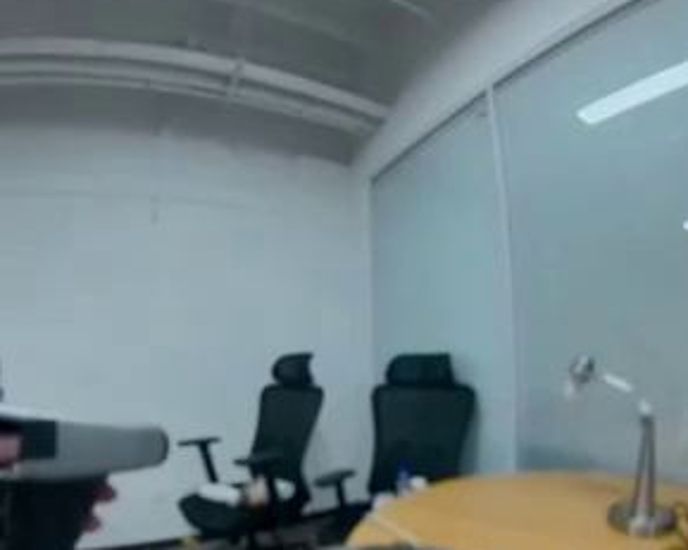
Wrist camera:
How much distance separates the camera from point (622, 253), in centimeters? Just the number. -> 95.9
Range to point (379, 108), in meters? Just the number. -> 2.387
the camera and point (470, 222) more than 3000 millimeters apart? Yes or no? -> no
